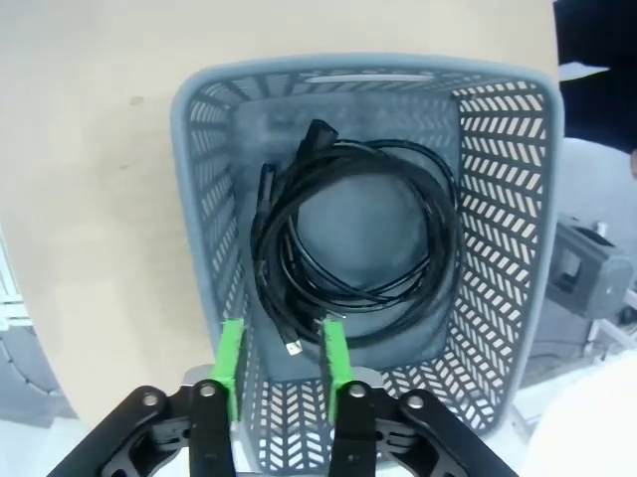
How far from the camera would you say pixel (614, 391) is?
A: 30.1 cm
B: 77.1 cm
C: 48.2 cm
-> C
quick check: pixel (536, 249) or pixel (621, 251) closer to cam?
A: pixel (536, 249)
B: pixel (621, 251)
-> A
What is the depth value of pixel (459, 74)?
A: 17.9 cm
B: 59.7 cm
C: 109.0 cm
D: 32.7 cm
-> A
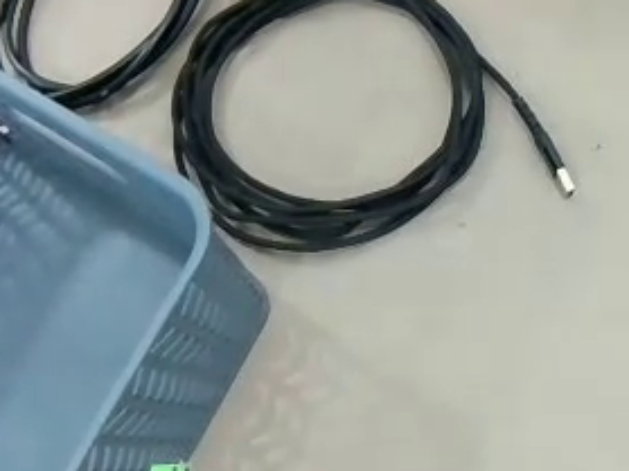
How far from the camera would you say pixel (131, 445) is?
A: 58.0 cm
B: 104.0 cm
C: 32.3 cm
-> C
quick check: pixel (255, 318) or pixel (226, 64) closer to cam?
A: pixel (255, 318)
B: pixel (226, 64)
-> A
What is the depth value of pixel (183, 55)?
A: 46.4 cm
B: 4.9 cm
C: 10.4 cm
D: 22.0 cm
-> A
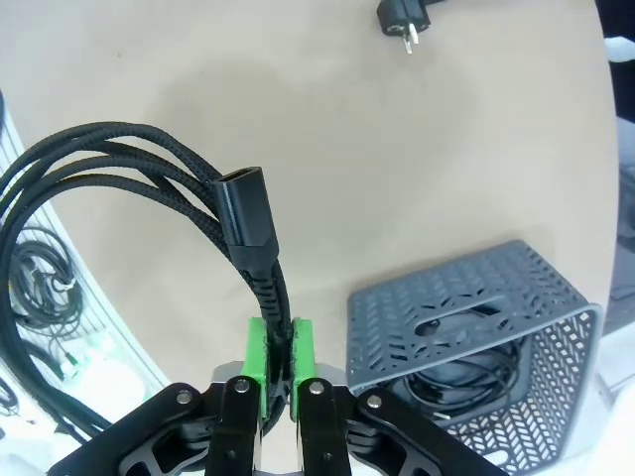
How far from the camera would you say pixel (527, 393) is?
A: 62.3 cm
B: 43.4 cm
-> B
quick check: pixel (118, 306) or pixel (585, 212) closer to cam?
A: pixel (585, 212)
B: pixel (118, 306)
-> A
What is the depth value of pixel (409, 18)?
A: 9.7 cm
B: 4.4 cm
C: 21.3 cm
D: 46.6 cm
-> C
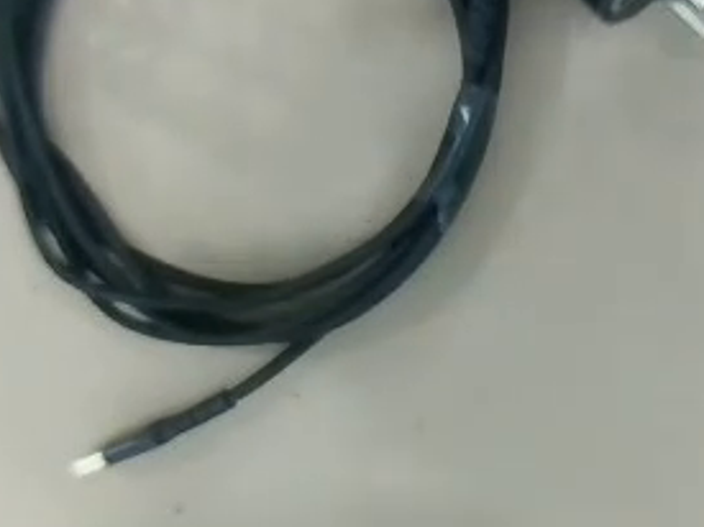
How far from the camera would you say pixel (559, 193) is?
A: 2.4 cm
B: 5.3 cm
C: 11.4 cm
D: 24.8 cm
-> D
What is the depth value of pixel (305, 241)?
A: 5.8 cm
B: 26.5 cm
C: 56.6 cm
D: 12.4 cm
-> B
